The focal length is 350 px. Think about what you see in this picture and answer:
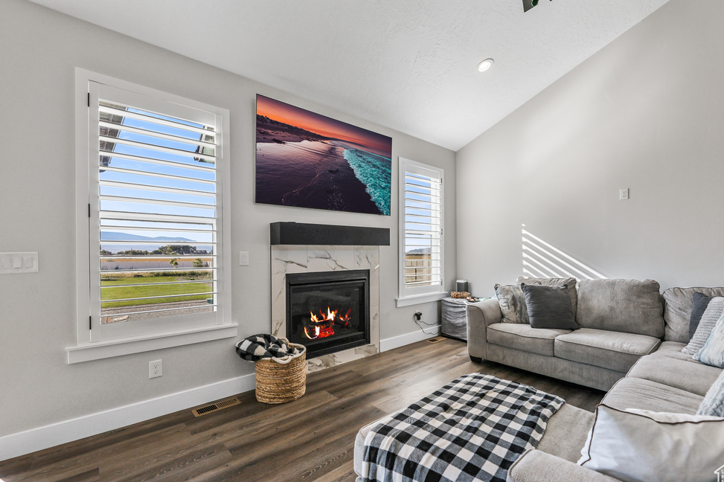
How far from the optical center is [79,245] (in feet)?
7.23

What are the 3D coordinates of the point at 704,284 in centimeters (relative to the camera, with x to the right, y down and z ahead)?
(290, 37, 295)

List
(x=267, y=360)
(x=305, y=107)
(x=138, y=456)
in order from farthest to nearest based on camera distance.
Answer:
(x=305, y=107)
(x=267, y=360)
(x=138, y=456)

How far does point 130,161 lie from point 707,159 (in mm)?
4507

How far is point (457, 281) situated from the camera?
15.7 ft

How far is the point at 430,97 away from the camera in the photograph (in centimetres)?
366

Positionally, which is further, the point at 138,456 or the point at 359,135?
the point at 359,135

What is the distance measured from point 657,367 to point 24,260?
3855 millimetres

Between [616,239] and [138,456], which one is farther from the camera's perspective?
[616,239]

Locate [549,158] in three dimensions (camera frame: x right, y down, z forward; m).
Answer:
(2.14, -0.95, 3.99)

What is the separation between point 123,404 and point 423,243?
331 centimetres

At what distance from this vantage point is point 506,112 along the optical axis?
4318 mm

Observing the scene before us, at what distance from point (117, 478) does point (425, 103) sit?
12.6 feet

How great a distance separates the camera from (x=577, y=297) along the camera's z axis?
11.1ft

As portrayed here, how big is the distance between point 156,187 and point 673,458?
284 cm

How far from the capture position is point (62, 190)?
85.5 inches

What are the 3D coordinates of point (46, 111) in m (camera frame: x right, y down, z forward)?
(-1.88, -0.78, 2.12)

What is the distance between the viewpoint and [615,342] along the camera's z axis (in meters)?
2.72

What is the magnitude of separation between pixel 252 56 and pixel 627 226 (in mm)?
3714

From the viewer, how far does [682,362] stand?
2.22m

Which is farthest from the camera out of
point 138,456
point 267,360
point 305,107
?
point 305,107

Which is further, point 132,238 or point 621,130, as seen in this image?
point 621,130

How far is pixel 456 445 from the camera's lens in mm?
1305
